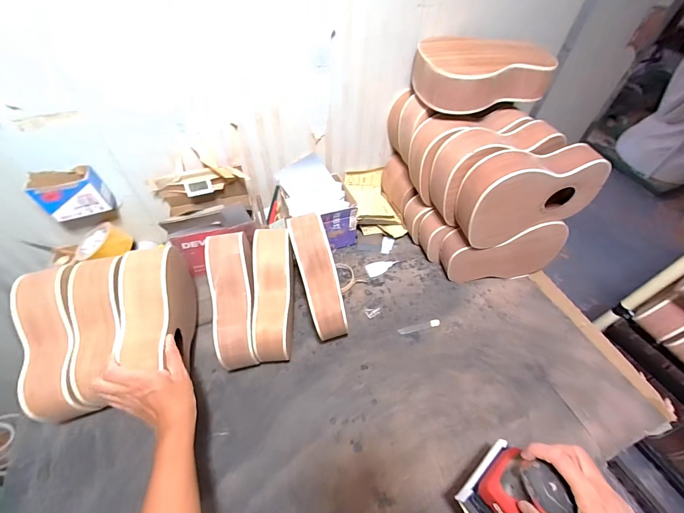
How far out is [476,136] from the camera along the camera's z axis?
60.1cm

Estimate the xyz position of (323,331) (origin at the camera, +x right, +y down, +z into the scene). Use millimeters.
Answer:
(-35, 146, 612)

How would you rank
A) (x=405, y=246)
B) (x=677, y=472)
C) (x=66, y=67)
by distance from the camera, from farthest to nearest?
1. (x=677, y=472)
2. (x=405, y=246)
3. (x=66, y=67)

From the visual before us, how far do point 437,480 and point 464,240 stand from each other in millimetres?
469

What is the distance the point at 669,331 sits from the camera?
655mm

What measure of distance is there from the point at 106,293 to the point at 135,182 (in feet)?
0.88

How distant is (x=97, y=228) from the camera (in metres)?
0.75

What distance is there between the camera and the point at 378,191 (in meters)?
0.95

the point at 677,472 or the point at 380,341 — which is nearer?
the point at 380,341

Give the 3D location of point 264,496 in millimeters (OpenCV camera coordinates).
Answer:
(-132, 409, 540)

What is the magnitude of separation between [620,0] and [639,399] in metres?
0.96

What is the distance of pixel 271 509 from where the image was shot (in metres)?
0.53

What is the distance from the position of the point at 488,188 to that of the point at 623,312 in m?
0.54

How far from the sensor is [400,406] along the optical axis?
0.64 meters

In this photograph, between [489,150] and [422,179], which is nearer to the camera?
[489,150]

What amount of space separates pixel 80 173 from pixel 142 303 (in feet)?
1.14

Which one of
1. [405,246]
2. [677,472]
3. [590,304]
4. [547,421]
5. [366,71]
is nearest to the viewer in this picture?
[547,421]

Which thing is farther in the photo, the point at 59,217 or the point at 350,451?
the point at 59,217

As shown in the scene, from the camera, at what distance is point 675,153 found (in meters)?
1.83

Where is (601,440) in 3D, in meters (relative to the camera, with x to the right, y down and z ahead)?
(0.492, 0.349, 0.599)

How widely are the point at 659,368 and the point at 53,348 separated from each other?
1.51 meters

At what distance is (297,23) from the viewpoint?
613 millimetres

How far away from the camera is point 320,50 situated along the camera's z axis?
0.64 meters
